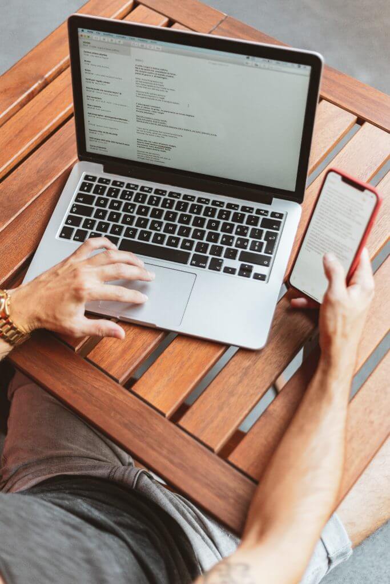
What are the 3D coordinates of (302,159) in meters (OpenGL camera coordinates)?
(0.16, 0.19, -0.79)

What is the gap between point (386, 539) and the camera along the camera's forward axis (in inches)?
48.3

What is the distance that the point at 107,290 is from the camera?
0.79 metres

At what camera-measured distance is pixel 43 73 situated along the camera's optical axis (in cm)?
104

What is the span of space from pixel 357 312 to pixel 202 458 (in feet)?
0.93

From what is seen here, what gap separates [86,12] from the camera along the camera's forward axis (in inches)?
42.6

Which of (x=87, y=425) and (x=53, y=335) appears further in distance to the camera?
(x=87, y=425)

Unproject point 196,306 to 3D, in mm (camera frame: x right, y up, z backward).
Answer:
(2, -22, -799)

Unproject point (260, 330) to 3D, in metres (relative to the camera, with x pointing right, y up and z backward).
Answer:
(0.09, -0.06, -0.77)

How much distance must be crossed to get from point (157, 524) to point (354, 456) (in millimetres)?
321

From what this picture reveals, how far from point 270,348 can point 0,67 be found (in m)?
1.61

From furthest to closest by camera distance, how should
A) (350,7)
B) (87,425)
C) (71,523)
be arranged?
(350,7) > (87,425) > (71,523)

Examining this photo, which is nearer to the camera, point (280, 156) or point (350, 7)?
point (280, 156)

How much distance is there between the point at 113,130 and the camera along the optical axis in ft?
2.81

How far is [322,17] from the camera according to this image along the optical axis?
193 centimetres

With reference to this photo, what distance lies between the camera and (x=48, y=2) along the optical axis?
201 cm

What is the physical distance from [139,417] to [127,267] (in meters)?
0.22

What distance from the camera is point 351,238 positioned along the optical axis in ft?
2.24

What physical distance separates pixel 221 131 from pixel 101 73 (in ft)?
0.65

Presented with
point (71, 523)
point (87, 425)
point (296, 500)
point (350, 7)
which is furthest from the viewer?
point (350, 7)

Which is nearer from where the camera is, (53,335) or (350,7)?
(53,335)

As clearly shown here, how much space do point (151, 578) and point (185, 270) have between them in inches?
17.4

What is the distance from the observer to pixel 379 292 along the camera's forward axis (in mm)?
806
